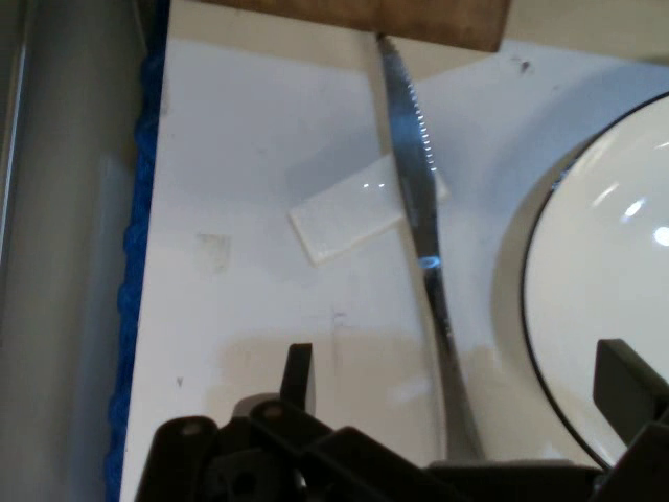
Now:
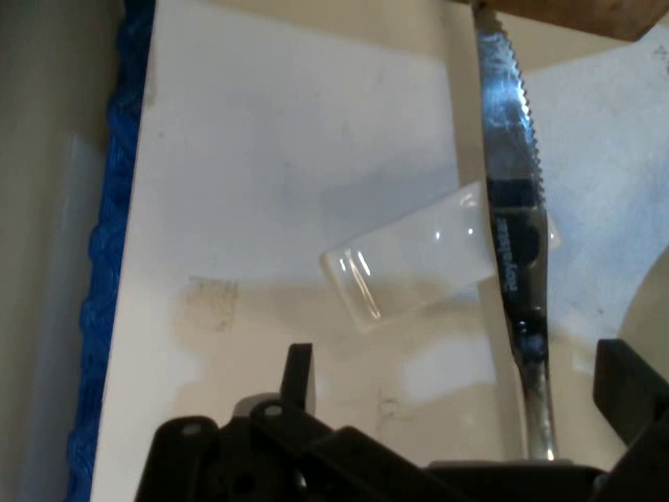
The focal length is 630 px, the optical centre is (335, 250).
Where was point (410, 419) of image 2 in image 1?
[353, 325]
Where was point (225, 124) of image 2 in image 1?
[217, 125]
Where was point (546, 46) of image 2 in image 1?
[436, 59]
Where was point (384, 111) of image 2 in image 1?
[327, 110]
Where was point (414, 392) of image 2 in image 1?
[355, 306]
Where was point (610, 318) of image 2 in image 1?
[490, 246]
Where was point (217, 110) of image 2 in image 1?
[212, 115]
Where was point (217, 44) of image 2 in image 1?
[211, 69]
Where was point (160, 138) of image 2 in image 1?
[173, 137]
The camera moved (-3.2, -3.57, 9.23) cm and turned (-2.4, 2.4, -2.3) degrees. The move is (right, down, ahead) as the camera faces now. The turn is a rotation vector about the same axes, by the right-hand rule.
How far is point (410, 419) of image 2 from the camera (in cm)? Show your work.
Match in image 1: (353, 325)
Lens distortion: small
With the camera's turn undone = (353, 325) rotated by (2.4, -2.4, 2.3) degrees = (324, 298)
Disparity in y = 298 - 419 = -121 px
Pixels from centre = 298 - 250 = 48 px
Depth = (focal length · move down - pixels from centre · move ahead) / disparity = (630 · (-3.57) - 48 · 9.23) / (-121) = (-2249.1 - 443.04) / (-121) = -2692.14 / (-121) = 22.2 cm
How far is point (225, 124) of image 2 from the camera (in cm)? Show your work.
Match in image 1: (217, 125)
Lens distortion: small
With the camera's turn undone = (217, 125) rotated by (2.4, -2.4, 2.3) degrees = (194, 91)
Disparity in y = 91 - 124 = -33 px
Pixels from centre = 91 - 250 = -159 px
Depth = (focal length · move down - pixels from centre · move ahead) / disparity = (630 · (-3.57) - (-159) · 9.23) / (-33) = (-2249.1 - (-1467.57)) / (-33) = -781.53 / (-33) = 23.7 cm
